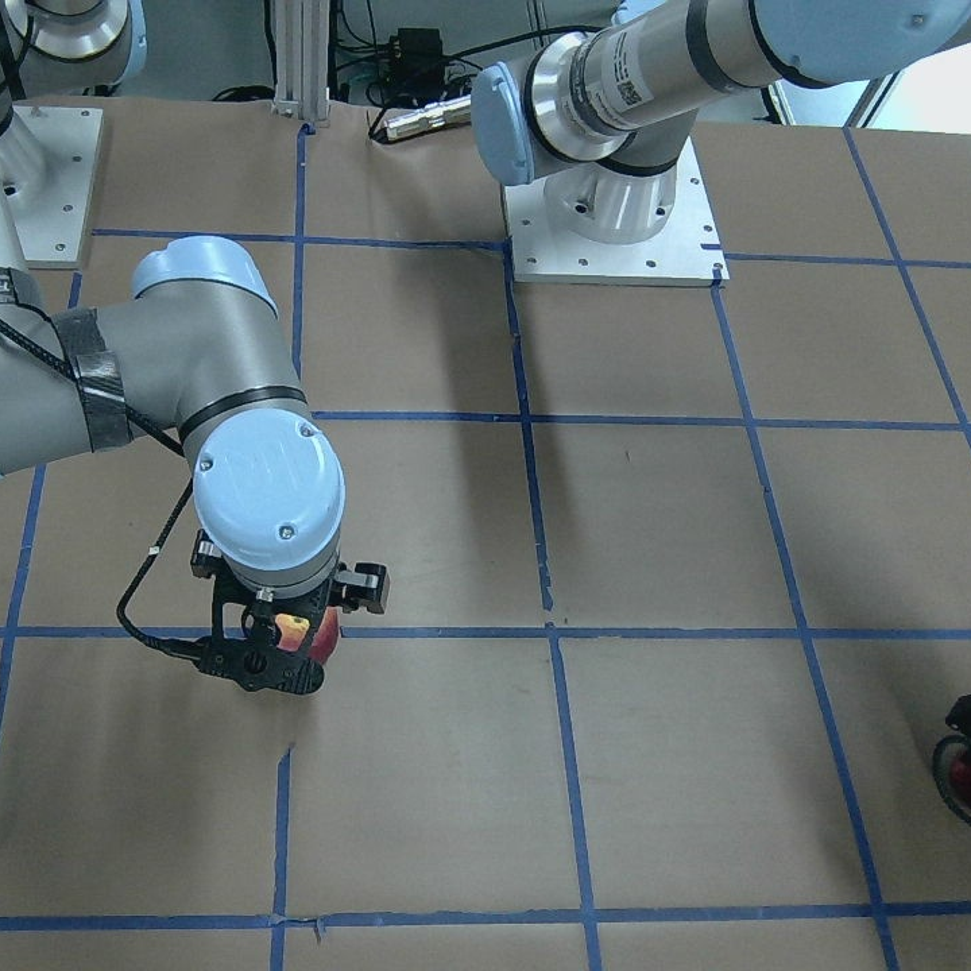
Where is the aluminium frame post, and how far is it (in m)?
(301, 30), 1.092 m
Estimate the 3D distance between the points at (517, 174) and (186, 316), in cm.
52.0
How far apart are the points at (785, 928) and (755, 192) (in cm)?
84.1
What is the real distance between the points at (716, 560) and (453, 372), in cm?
32.6
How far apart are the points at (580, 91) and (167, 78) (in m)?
1.712
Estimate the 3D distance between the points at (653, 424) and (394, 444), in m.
0.276
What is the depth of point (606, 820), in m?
0.783
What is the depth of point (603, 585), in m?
0.894
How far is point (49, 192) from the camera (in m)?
1.090
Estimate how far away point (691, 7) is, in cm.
69.3
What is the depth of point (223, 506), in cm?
47.3
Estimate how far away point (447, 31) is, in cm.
233.9
